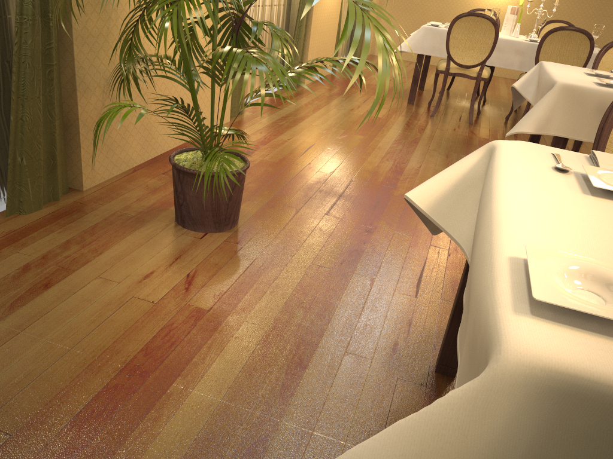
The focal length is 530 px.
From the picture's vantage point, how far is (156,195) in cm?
264

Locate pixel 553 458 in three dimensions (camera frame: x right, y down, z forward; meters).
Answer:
(0.27, 0.25, 0.58)

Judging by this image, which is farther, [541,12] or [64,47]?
[541,12]

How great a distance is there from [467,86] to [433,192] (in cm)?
612

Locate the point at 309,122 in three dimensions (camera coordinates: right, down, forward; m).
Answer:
(0.03, -0.87, 4.28)

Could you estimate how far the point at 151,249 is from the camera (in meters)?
2.15

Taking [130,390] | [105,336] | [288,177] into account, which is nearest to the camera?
[130,390]

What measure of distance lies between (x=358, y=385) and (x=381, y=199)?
5.05ft

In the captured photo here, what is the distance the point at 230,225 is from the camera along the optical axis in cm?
239

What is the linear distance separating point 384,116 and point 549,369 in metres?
4.43

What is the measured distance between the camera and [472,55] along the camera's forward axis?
4744mm

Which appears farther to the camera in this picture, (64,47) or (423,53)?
(423,53)

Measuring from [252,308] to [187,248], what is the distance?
0.49m

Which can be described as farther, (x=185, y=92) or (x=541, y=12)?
(x=541, y=12)

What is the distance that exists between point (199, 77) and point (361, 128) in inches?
83.9

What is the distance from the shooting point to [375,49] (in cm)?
861

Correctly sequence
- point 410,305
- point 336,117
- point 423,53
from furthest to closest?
1. point 423,53
2. point 336,117
3. point 410,305

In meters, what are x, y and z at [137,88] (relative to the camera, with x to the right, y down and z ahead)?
(-0.82, -0.69, 2.59)

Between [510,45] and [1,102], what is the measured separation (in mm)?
4355

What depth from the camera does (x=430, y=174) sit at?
3.46 m

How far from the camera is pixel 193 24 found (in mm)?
1594

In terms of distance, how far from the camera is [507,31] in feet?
17.9

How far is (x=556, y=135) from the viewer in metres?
2.68
